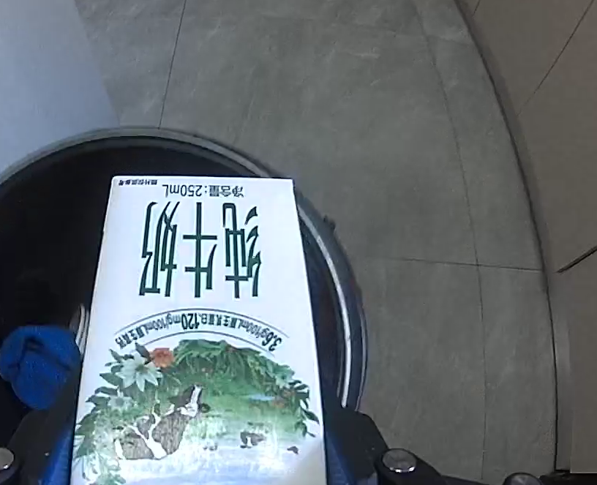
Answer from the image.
> Estimate how far from the lens the spot at pixel column 524, row 17 is. Measure in centimeters. Tell me briefly.
Roughly 97.4 cm.
> Is it the case that the spot at pixel column 476, row 456 is closer to the camera than the spot at pixel column 323, row 104? Return a boolean.
true
> Estimate depth: the spot at pixel column 430, row 96. Measure in centimeters. Tell me briefly.
118.0 cm, roughly.
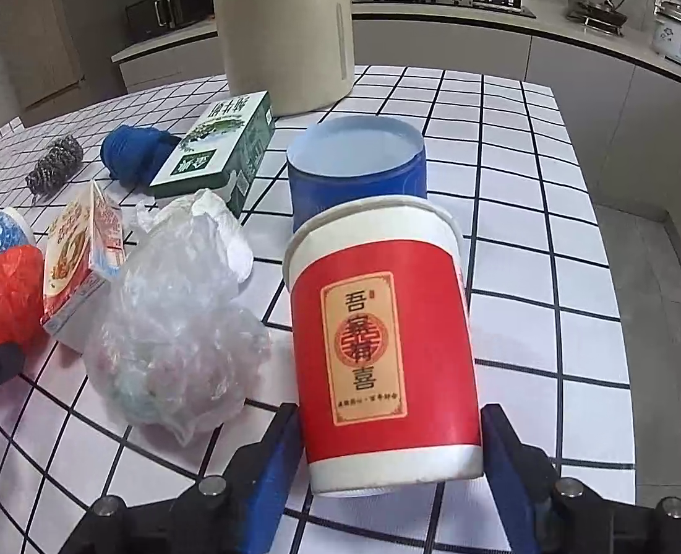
> Estimate how far from the lens the spot at pixel column 166, row 478 is. Measure in centimeters. Tell me briefly.
Roughly 12.7 cm.
> Is it the case that the tall cream jug at column 286, row 5 is closer to the camera than the blue tub at column 357, row 173? Return a boolean.
false
> Estimate depth: the spot at pixel column 119, row 125. Measure in centimeters. Tell me briefly.
42.5 cm, roughly.
